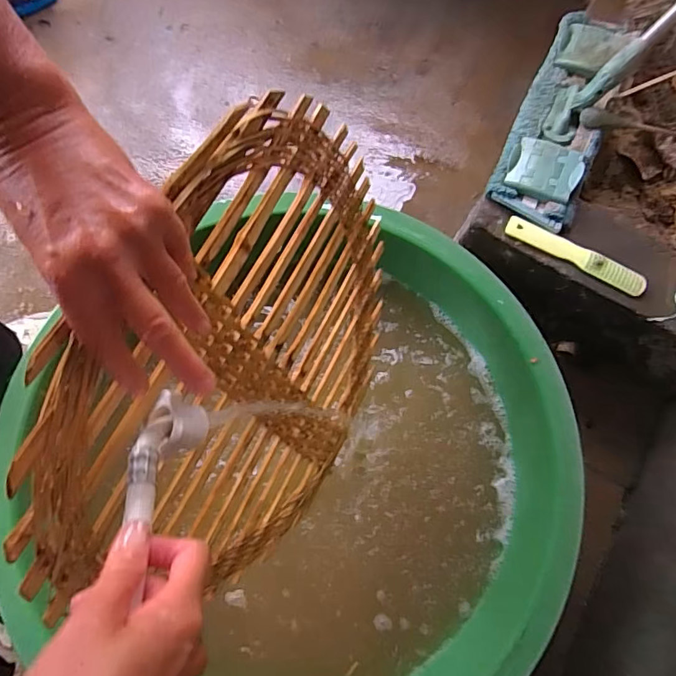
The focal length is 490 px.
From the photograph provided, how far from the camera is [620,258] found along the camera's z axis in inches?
29.10

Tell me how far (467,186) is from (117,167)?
838 millimetres

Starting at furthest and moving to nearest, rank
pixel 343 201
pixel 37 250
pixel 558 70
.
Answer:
1. pixel 558 70
2. pixel 343 201
3. pixel 37 250

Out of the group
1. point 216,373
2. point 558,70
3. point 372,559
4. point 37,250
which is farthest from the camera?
point 558,70

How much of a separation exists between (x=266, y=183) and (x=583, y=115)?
0.624m

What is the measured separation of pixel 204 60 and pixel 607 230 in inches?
34.31

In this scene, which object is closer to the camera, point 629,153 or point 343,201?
point 343,201

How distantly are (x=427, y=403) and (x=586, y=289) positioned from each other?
0.290 metres

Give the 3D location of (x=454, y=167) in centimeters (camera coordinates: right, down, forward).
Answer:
(23.4, -34.5, 98.4)

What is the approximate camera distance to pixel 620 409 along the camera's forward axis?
844 mm

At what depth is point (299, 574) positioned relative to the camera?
670mm

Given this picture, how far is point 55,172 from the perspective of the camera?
23.2 cm

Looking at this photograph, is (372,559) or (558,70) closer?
(372,559)

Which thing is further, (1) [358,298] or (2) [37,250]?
(1) [358,298]

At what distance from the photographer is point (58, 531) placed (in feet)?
1.010

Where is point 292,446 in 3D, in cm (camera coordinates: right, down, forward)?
(-5.4, 12.8, 57.4)

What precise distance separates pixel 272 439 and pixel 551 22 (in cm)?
118.6

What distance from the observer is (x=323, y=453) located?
0.636 m

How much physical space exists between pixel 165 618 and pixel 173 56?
44.78 inches

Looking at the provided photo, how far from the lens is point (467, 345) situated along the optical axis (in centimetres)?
77.9

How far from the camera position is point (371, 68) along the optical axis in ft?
3.421

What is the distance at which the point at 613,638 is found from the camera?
0.677m

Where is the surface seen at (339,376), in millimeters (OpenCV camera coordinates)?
(2, 50, 627)
